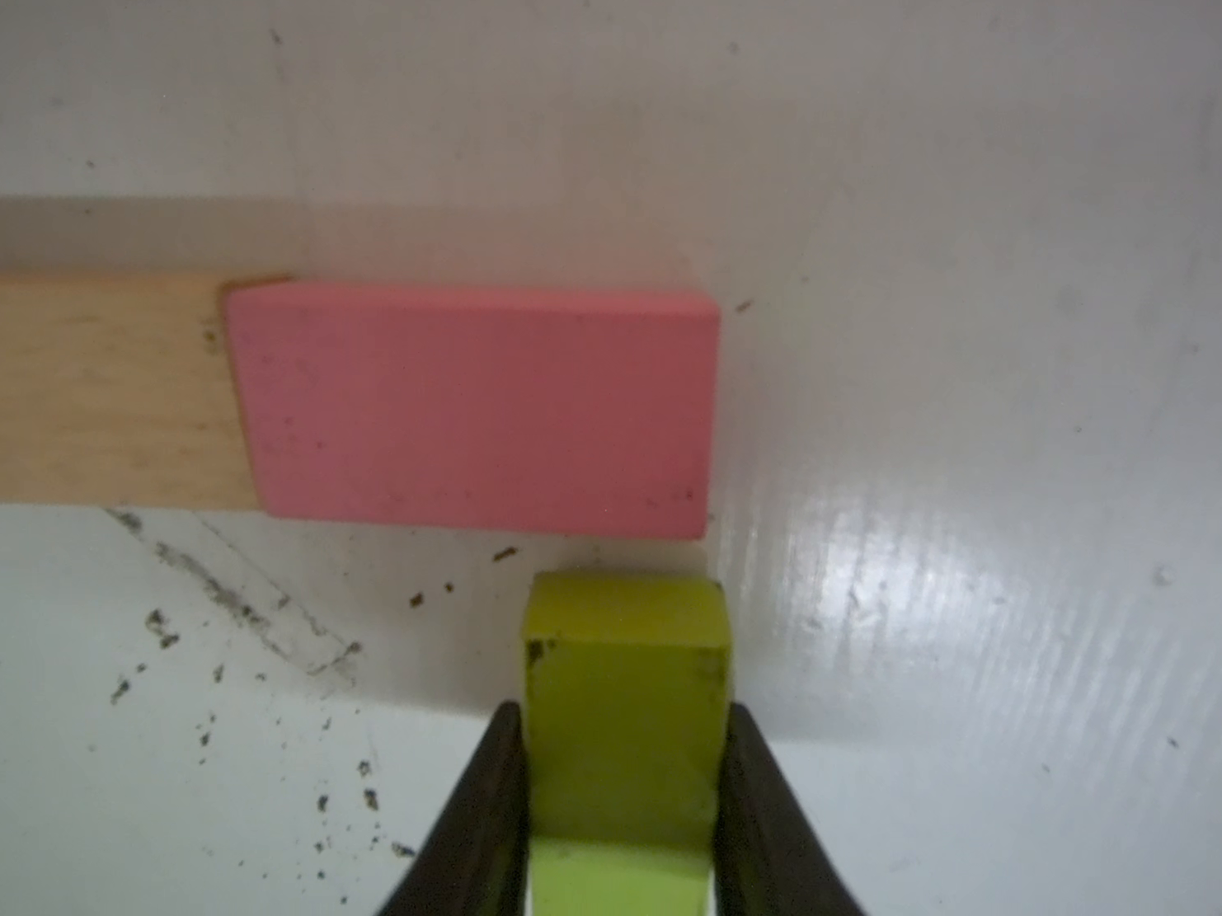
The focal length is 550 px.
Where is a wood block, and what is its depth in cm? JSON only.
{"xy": [32, 390], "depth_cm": 7.2}
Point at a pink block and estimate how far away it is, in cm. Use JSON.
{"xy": [477, 414], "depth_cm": 6.8}
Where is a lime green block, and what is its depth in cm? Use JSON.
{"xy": [627, 655], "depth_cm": 7.5}
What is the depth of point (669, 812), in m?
0.081
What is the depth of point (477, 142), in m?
0.072
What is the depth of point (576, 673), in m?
0.076
